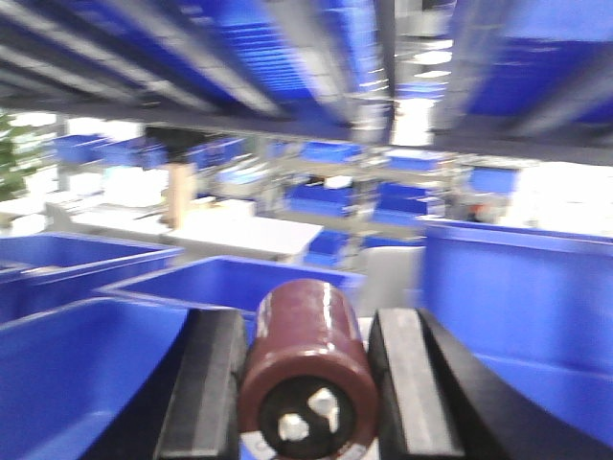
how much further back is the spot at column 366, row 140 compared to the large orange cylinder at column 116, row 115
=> I don't see the large orange cylinder anywhere in the frame.
From this vantage point, how far off is the spot at column 388, row 268?
=> 156.6 cm
